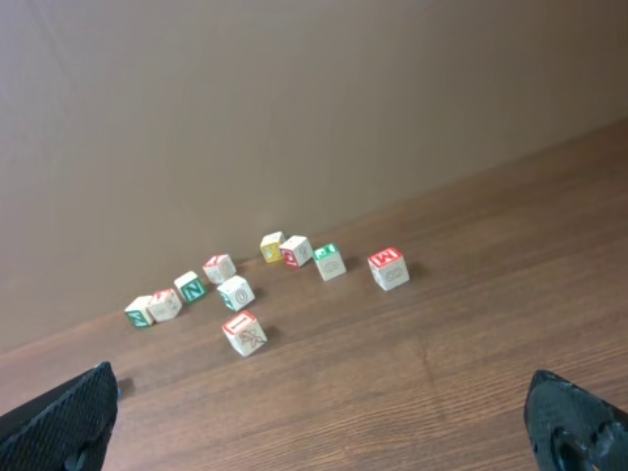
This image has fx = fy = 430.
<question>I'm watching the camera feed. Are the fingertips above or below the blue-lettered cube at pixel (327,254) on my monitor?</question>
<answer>The fingertips appear below the blue-lettered cube at pixel (327,254) in the picture.</answer>
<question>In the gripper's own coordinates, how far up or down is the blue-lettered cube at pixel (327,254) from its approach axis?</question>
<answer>You'd move 0.163 m down.</answer>
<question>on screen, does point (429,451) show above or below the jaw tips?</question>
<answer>Point (429,451) appears below the jaw tips in the photo.</answer>
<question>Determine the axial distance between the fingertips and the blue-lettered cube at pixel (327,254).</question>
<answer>Something like 0.382 m.</answer>
